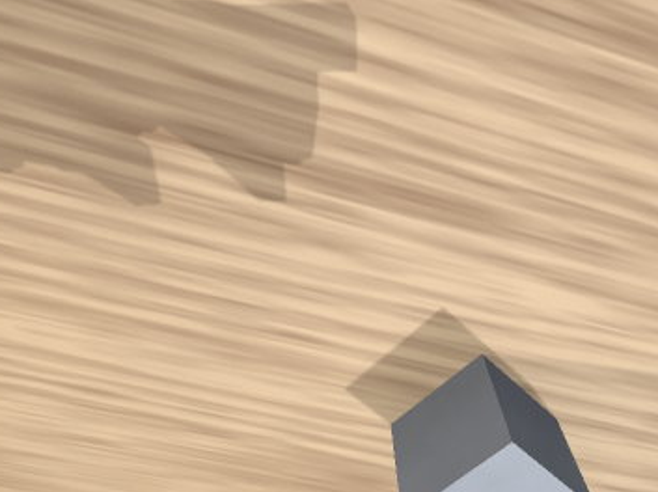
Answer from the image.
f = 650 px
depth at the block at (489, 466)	18.0cm
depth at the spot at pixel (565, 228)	19.5cm
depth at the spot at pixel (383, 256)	19.9cm
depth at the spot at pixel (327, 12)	16.9cm
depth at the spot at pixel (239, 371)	21.8cm
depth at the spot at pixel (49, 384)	22.0cm
